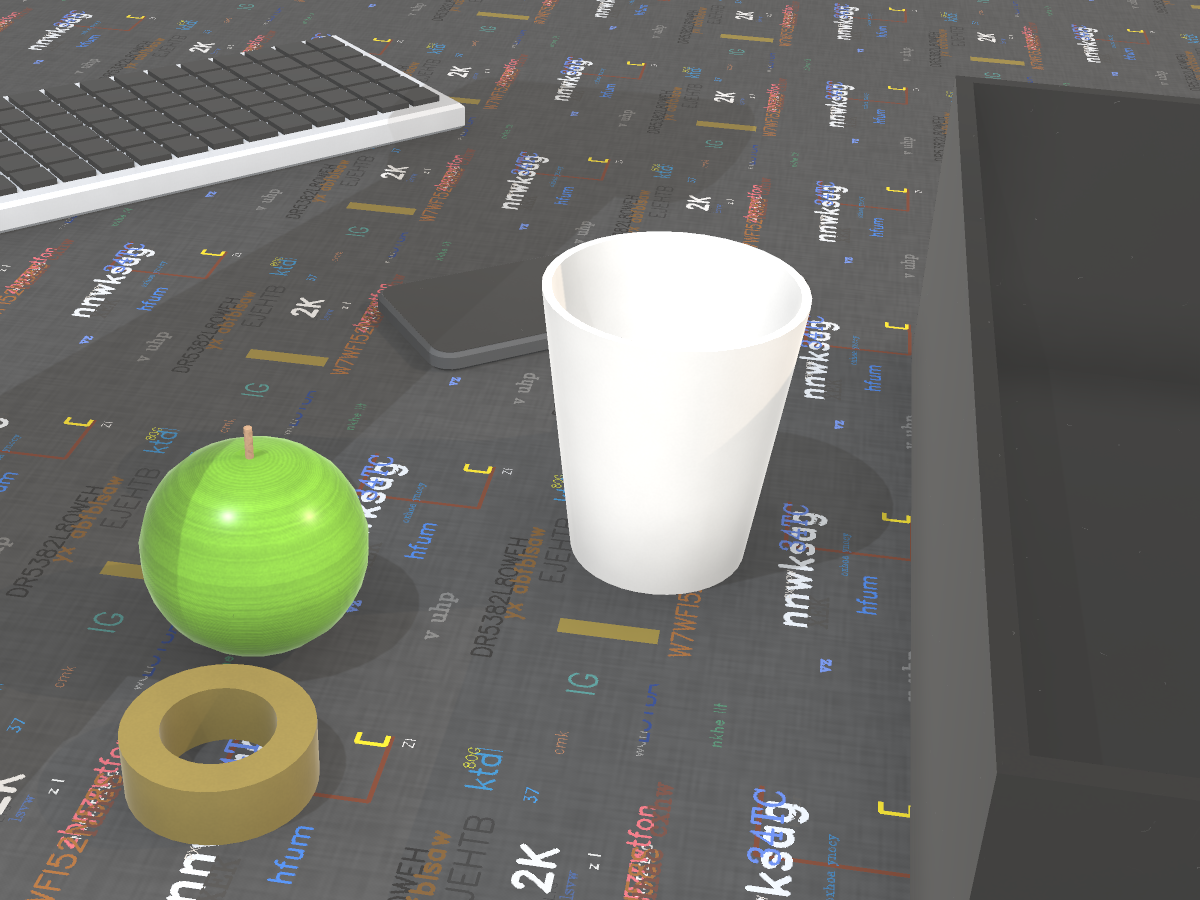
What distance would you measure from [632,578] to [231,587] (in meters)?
0.137

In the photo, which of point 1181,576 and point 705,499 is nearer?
point 705,499

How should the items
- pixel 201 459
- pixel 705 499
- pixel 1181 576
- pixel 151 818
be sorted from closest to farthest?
pixel 151 818 → pixel 201 459 → pixel 705 499 → pixel 1181 576

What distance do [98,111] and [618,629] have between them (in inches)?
18.26

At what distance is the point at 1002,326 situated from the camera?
0.714 meters

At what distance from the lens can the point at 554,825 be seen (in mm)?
485

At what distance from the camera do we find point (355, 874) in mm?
466

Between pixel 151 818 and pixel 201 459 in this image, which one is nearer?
pixel 151 818

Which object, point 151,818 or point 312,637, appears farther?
point 312,637

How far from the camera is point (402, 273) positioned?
0.774m

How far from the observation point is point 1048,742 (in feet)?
1.705

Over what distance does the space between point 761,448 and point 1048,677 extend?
0.114m

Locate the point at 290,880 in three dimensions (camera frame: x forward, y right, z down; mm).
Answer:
(463, -81, 113)

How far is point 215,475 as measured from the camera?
51.4 centimetres

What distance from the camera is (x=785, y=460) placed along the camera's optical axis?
2.148 ft

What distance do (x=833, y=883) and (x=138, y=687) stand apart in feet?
0.699

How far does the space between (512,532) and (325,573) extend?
104mm

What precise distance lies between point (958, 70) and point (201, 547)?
0.678 meters

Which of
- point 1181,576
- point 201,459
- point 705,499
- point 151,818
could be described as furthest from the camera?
point 1181,576

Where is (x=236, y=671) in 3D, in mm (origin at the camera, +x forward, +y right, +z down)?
(505, -104, 64)

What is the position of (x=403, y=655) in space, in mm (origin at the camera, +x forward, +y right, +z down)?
(545, -61, 64)

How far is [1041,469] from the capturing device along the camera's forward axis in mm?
652

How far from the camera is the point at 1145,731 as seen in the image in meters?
0.526
